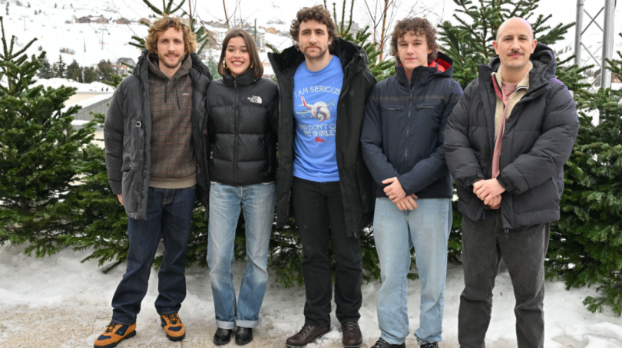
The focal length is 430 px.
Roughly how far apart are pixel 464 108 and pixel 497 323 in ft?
6.25

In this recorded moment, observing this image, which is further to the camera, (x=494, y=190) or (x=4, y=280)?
(x=4, y=280)

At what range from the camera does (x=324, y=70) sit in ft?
10.9

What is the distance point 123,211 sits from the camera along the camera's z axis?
4199 mm

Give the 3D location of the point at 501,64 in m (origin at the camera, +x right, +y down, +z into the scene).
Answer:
(1.17, -0.68, 2.65)

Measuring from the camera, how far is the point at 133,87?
3.30 meters

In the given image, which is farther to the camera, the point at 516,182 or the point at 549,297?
the point at 549,297

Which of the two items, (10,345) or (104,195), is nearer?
(10,345)

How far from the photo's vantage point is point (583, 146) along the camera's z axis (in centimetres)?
359

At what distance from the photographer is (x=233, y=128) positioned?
3.32 m

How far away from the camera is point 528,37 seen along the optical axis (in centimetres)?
254

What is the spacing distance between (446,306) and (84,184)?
3792 millimetres

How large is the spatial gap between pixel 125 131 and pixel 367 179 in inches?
74.1

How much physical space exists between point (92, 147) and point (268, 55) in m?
2.30

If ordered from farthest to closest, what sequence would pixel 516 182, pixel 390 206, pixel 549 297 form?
pixel 549 297 → pixel 390 206 → pixel 516 182

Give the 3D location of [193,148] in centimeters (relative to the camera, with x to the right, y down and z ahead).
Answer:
(-95, -21, 349)

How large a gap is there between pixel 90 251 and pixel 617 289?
16.8 feet

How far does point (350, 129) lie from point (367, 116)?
157mm

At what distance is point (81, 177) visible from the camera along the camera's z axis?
4527 mm

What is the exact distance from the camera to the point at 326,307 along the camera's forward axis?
3537 mm

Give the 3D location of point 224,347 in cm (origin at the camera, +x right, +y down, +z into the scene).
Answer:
(-69, 139, 345)

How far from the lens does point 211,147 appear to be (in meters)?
3.96

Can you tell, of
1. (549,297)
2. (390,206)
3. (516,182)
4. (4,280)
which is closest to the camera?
(516,182)
